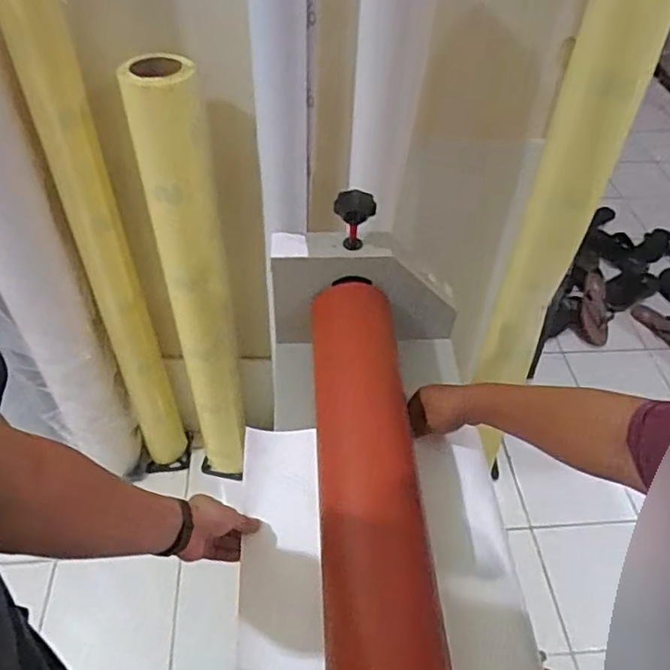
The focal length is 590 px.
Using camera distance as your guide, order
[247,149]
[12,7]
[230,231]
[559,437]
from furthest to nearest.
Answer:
[230,231]
[247,149]
[12,7]
[559,437]

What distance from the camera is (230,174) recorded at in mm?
1190

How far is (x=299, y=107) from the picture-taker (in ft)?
3.287

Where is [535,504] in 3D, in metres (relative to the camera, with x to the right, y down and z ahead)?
(0.561, 0.473, 1.651)

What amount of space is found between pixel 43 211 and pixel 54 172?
0.084 meters

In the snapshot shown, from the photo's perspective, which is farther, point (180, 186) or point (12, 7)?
point (180, 186)

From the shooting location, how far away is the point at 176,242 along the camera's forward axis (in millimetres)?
1119

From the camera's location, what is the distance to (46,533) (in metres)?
0.460

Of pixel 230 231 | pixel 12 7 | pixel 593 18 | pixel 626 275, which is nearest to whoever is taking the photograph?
pixel 12 7

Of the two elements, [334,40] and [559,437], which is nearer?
[559,437]

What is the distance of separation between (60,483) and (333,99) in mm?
816

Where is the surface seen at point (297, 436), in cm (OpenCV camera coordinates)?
(-5.6, 15.0, 86.8)

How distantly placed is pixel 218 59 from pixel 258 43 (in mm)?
111

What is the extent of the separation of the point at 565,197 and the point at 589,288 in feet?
3.766

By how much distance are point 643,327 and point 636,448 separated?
177.7 centimetres

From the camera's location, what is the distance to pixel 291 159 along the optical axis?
42.98 inches

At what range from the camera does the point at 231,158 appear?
3.816ft

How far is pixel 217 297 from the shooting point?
1.194 meters

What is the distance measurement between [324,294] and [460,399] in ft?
0.868

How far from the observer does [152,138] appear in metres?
0.952

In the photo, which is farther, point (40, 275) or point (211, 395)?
point (211, 395)

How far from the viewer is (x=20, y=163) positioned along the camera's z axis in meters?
0.993

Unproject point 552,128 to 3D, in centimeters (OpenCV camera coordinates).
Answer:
(41.3, -39.3, 112.3)
